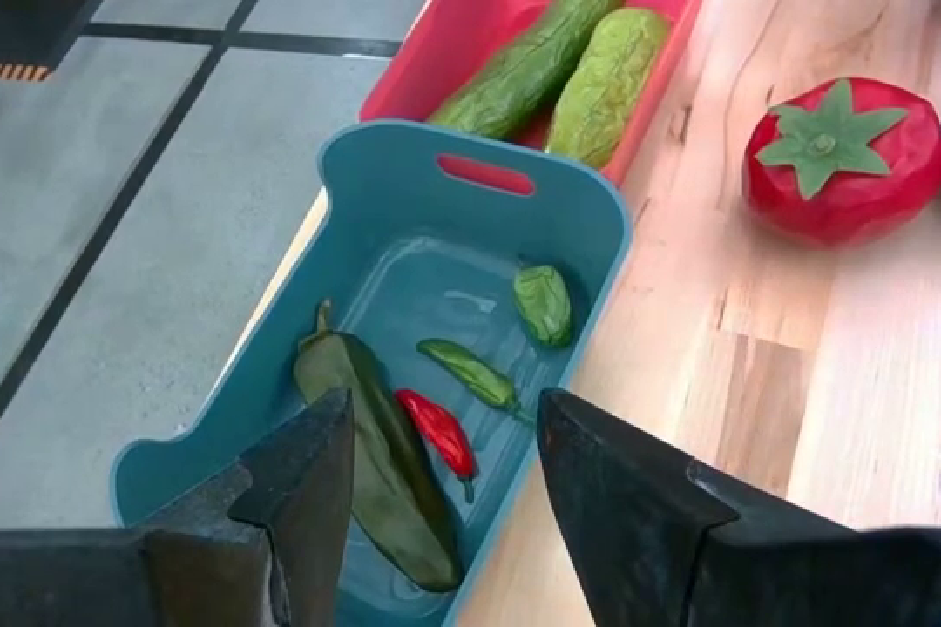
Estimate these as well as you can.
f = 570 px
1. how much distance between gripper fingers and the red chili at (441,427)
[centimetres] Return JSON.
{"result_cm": 15.3}
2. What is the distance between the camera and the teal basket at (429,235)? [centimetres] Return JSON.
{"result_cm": 30.5}
